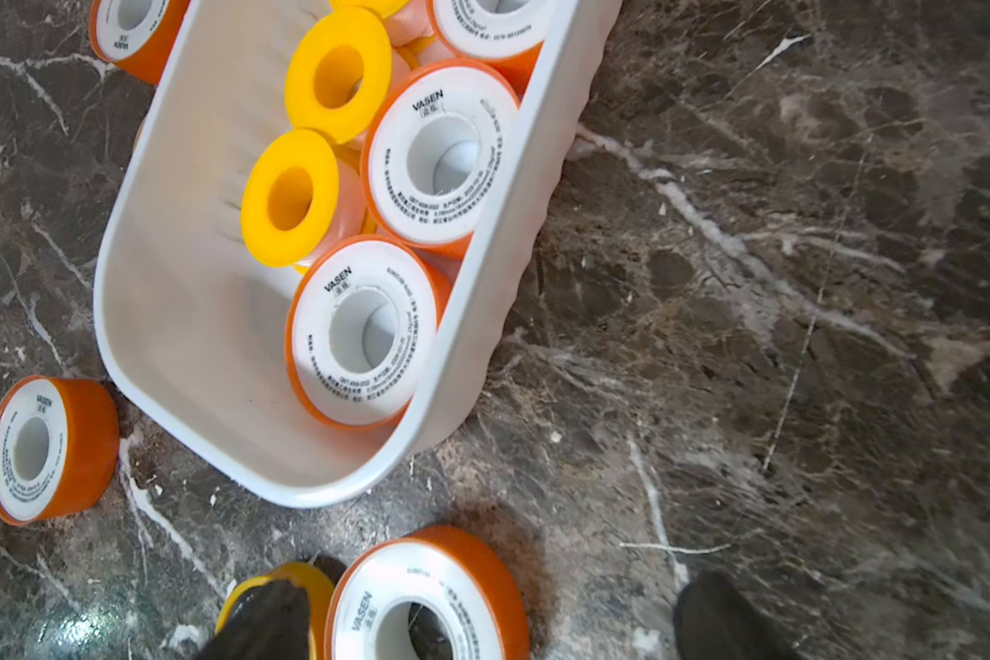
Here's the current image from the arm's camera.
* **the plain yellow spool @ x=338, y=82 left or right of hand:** Left
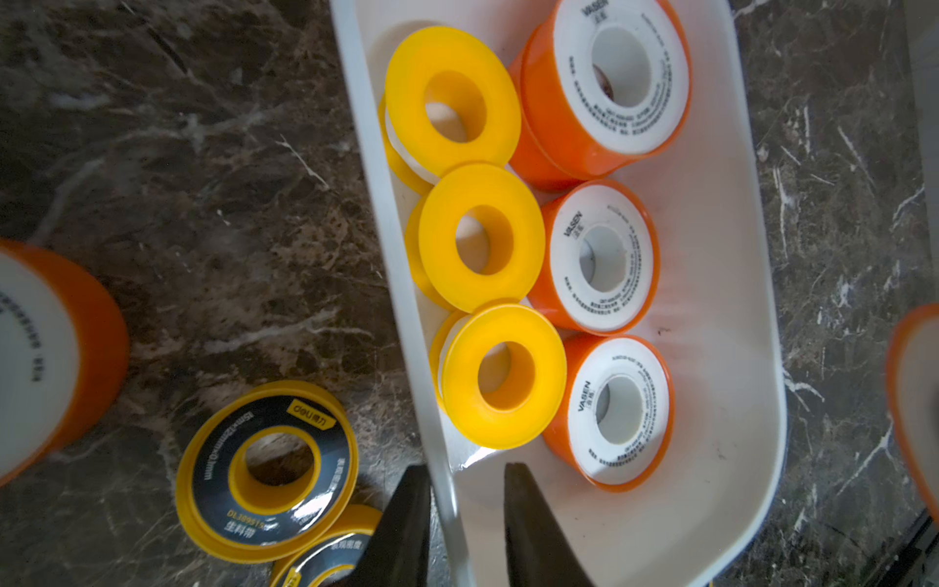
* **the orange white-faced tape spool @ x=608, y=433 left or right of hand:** Right
